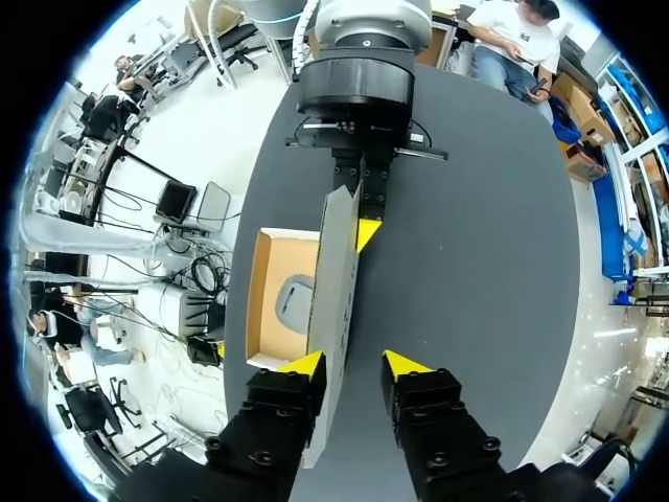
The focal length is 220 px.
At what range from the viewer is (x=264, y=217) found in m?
0.331

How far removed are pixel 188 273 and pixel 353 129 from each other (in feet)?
4.085

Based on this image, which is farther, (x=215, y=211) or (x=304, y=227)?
(x=215, y=211)

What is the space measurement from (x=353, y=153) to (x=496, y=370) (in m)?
0.390

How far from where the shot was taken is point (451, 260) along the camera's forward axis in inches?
12.15

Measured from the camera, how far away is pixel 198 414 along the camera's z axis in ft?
3.541

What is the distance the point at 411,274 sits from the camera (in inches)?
12.24

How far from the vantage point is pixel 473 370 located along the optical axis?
293 millimetres

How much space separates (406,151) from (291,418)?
185mm

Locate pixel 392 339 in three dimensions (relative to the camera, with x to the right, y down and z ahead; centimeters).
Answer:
(6.1, 10.5, 30.5)

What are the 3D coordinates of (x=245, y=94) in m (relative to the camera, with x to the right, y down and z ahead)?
(-0.872, -1.432, 1.243)

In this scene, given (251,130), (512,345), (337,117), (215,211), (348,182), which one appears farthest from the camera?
(251,130)

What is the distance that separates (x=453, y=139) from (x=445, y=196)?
0.126 metres

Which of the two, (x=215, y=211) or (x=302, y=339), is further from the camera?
(x=215, y=211)

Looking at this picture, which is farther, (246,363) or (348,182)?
(246,363)

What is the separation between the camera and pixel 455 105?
1.079ft

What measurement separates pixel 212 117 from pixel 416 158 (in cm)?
189.6

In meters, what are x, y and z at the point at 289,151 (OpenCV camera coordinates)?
(-0.108, -0.205, 0.339)

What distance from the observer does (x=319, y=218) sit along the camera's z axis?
1.066ft

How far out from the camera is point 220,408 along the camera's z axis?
3.536 feet

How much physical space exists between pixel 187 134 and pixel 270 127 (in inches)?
70.62

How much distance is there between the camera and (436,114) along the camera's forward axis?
1.079 ft

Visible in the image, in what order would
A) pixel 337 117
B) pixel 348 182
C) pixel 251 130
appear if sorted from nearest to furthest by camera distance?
pixel 337 117
pixel 348 182
pixel 251 130
